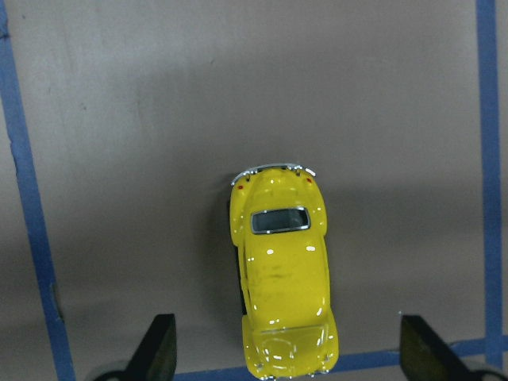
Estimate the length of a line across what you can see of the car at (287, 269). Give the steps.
Physical size ≈ 3.9 cm
Opposite edges: (239, 274), (327, 266)
Size in pixels = √((327 - 239)² + (274 - 266)²) = 88 px
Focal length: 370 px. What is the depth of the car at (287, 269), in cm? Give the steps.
Distance = focal length × physical size / size in pixels = 370 × 3.9 / 88 = 16.4 cm
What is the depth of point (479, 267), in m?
0.185
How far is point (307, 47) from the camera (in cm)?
17.0
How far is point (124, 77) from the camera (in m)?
0.172
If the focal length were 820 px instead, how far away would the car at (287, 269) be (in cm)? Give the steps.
Distance = focal length × physical size / size in pixels = 820 × 3.9 / 88 = 36.3 cm
